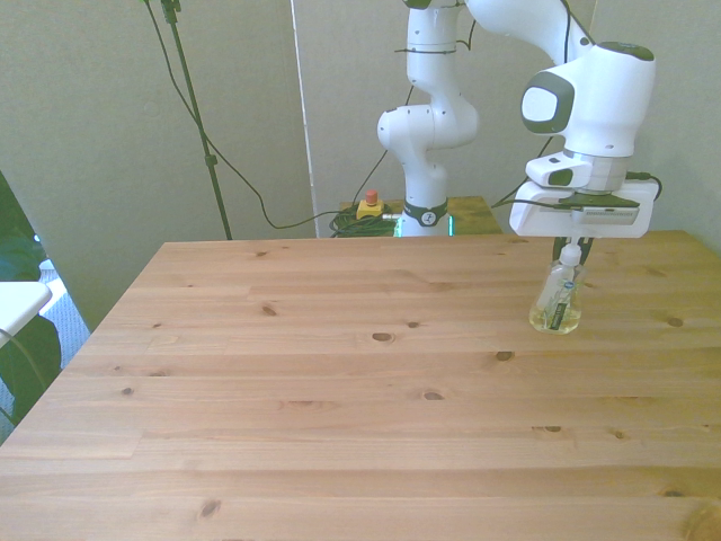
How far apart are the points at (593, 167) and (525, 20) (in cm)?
29.9
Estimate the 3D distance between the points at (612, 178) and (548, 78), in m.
0.164
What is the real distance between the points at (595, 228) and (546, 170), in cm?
12.5
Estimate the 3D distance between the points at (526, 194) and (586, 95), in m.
0.141
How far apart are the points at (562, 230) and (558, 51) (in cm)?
31.1
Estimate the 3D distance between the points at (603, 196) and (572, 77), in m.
0.165
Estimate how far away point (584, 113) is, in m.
0.579
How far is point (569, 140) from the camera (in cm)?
61.4
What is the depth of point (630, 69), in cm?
53.5
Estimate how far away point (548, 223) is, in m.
0.647
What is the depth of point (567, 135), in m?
0.620
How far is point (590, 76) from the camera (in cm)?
56.5
